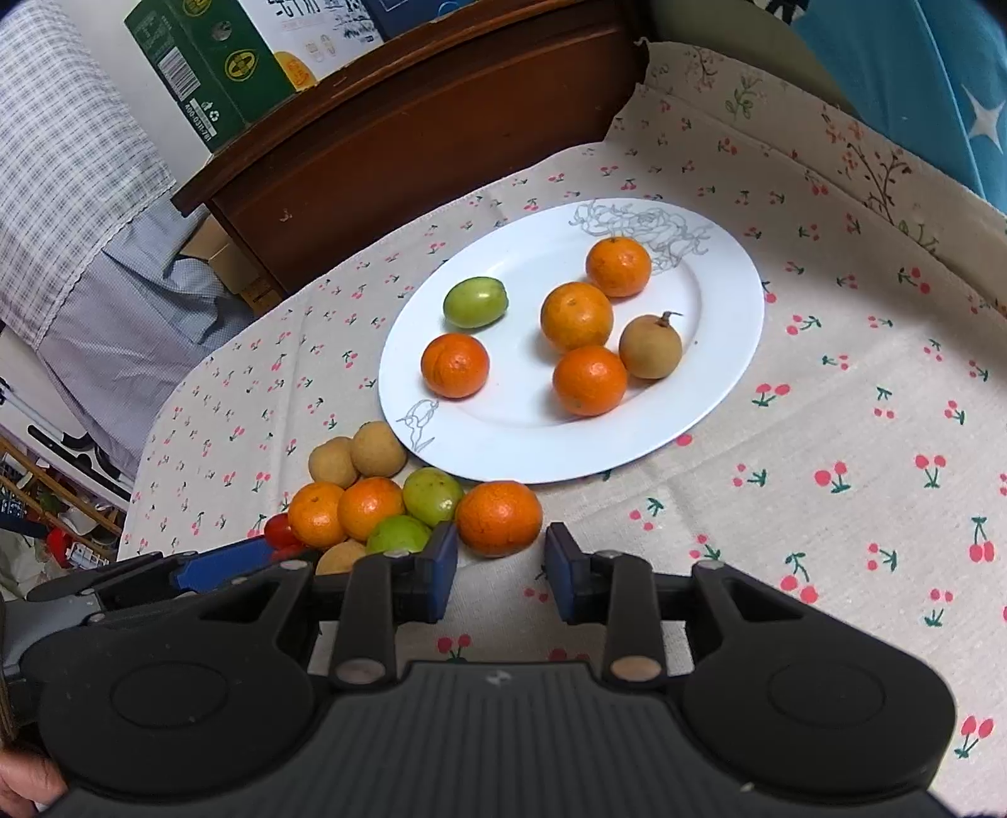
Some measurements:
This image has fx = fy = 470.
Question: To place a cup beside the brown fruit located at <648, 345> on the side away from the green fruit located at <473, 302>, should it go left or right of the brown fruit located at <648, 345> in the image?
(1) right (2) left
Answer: 1

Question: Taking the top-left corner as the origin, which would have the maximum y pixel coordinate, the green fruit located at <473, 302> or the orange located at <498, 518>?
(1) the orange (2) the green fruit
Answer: 1

